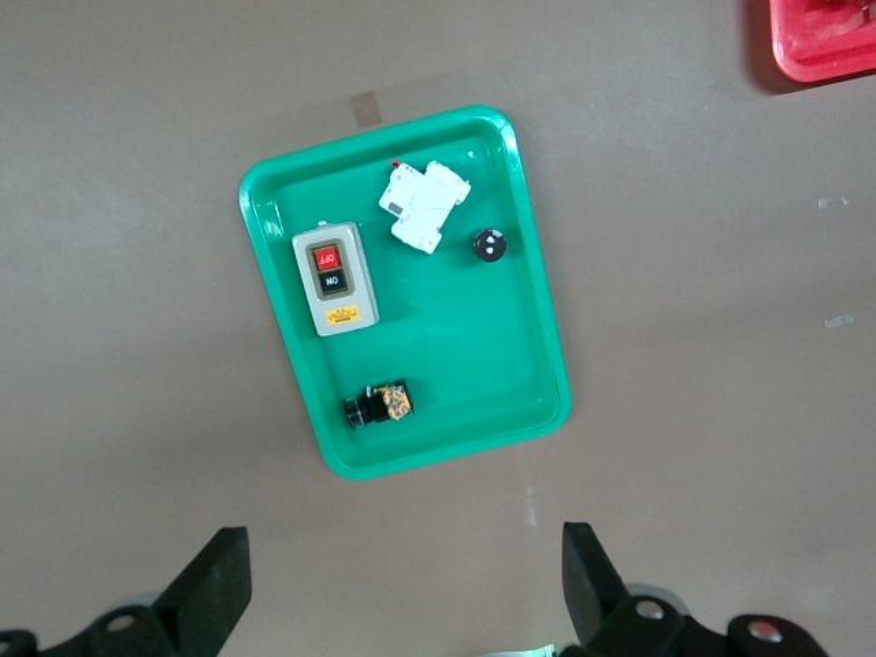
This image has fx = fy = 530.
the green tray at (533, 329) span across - 264 millimetres
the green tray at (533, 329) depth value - 546 millimetres
